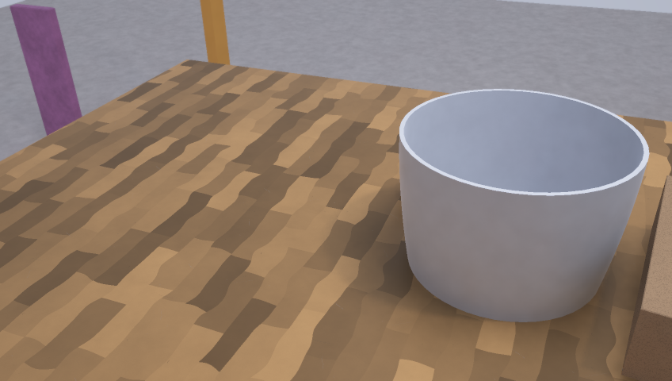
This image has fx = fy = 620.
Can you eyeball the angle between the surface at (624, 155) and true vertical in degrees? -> 3
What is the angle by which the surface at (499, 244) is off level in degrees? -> 86
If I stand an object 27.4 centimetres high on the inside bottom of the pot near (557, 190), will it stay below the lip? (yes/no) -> no
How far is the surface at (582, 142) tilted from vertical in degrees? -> 3
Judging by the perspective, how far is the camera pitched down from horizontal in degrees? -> 31
